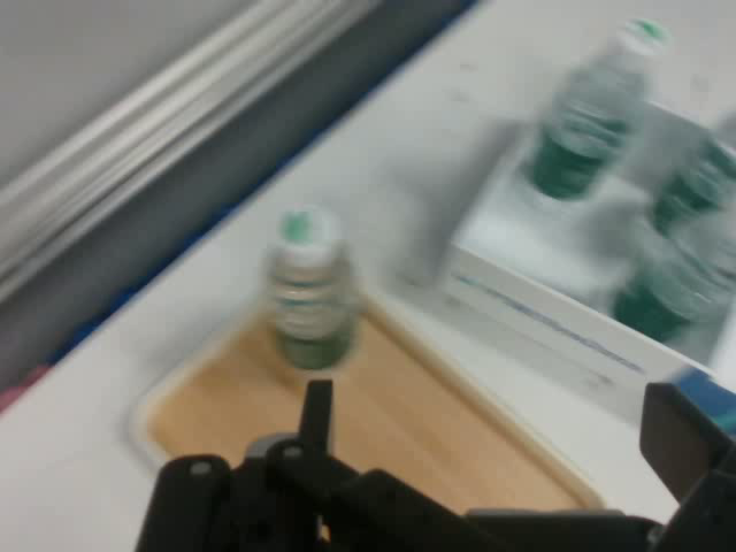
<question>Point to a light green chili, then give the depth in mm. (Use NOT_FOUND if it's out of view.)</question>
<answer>NOT_FOUND</answer>
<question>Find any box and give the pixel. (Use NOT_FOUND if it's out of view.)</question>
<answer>541,312</answer>
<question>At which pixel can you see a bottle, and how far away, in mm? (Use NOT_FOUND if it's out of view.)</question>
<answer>307,293, 388 millimeters</answer>
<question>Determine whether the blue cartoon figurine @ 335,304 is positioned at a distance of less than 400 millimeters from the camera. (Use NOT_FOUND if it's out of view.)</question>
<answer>NOT_FOUND</answer>
